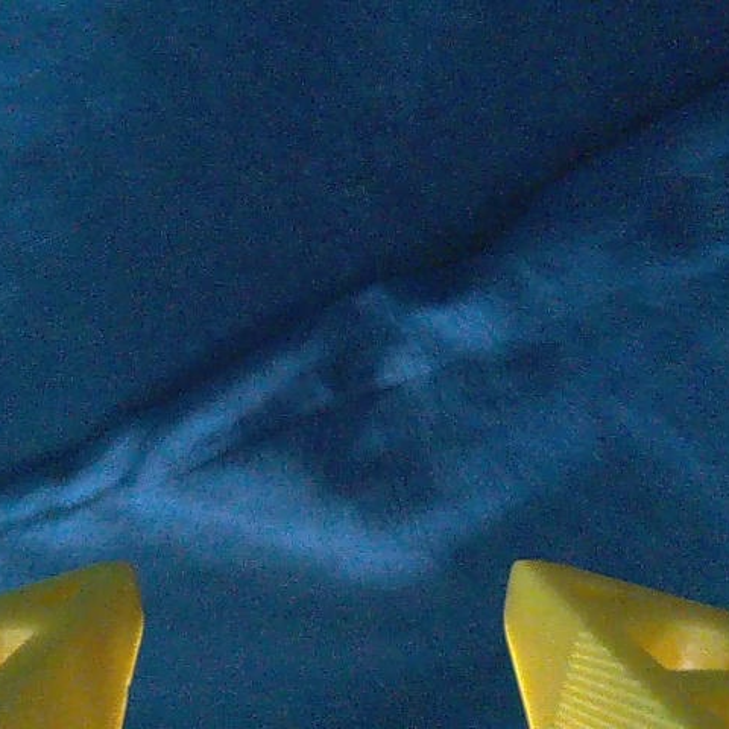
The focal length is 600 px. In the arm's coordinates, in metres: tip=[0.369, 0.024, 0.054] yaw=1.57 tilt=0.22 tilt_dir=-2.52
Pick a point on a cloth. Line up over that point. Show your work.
Cloth: at (357, 412)
Where the gripper would land: (342, 484)
Error right in the image ~ 0.003 m
Error up in the image ~ 0.017 m
Image right, in the arm's axes = (cos(yaw), sin(yaw)) = (cos(1.57), sin(1.57)) = (0.001, 1.000)
Image up, in the arm's axes = (-sin(yaw), cos(yaw)) = (-1.000, 0.001)
Move = error right * image right + error up * image up = 0.003 * (0.001, 1.000) + 0.017 * (-1.000, 0.001) = (-0.017, 0.003) m
Target = tip + move = (0.369, 0.024) + (-0.017, 0.003) = (0.352, 0.027) m
Length of the move = sqrt((-0.017)**2 + 0.003**2) = 0.017 m
Lined up to begin with (within 0.02 m)? 0.017 < 0.02, so yes
